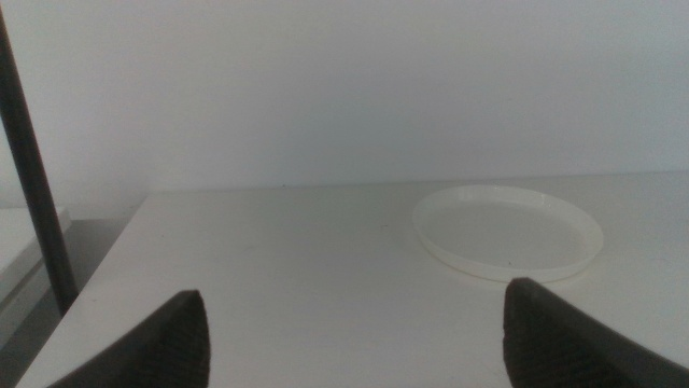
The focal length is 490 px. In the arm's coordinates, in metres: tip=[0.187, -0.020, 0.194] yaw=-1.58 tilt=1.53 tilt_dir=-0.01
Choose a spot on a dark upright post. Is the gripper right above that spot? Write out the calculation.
Dark upright post: at (32, 184)
Spot straight below the gripper: below the picture
Offset right in the picture ~ -0.258 m
Offset up in the picture ~ 0.279 m
Picture right, in the arm's axes = (cos(yaw), sin(yaw)) = (cos(-1.58), sin(-1.58)) = (-0.009, -1.000)
Picture up, in the arm's axes = (-sin(yaw), cos(yaw)) = (1.000, -0.009)
Move = offset right * picture right + offset up * picture up = -0.258 * (-0.009, -1.000) + 0.279 * (1.000, -0.009) = (0.281, 0.255) m
Target = tip + move = (0.187, -0.020) + (0.281, 0.255) = (0.468, 0.235) m
Distance to move = sqrt(0.281**2 + 0.255**2) = 0.379 m
Lined up (within 0.02 m)? 0.379 >= 0.02, so no
